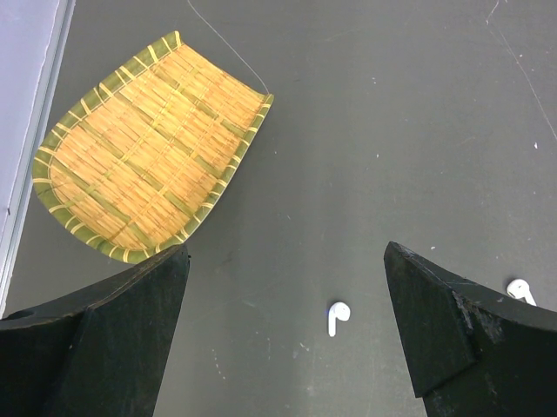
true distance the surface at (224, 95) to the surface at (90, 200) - 16 cm
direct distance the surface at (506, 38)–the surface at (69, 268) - 52 cm
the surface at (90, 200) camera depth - 32 cm
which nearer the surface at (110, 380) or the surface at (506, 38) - the surface at (110, 380)
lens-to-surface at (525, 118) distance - 36 cm
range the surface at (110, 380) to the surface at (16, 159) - 36 cm
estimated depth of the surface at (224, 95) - 34 cm
